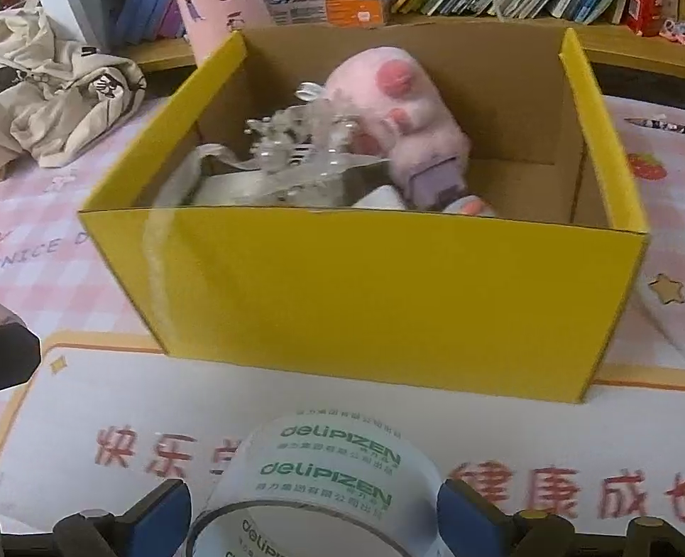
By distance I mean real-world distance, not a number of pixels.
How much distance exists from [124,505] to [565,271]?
0.24 meters

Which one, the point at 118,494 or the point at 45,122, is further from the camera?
the point at 45,122

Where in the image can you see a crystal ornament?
(300, 148)

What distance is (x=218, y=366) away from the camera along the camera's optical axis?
299 mm

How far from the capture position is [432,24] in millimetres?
330

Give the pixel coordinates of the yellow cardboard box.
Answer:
[364, 287]

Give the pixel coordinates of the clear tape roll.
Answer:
[321, 528]

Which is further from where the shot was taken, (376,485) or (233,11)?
(233,11)

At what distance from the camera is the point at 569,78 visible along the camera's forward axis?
0.29 metres

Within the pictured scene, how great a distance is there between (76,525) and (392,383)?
211 mm

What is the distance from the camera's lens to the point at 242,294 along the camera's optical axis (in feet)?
0.80

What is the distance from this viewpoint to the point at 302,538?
0.475ft

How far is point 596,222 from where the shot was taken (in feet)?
0.78

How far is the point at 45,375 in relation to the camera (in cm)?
31.4

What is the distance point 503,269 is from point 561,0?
0.47m

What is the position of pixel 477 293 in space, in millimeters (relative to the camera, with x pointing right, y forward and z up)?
(54, 209, -5)

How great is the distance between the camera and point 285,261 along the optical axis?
22.0 centimetres

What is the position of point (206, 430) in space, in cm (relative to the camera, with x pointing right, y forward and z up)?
(-7.3, 27.1, -8.1)

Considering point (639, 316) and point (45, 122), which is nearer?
point (639, 316)

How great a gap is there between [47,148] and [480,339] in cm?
51.2

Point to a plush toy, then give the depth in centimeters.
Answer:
[392,95], 30.8 centimeters
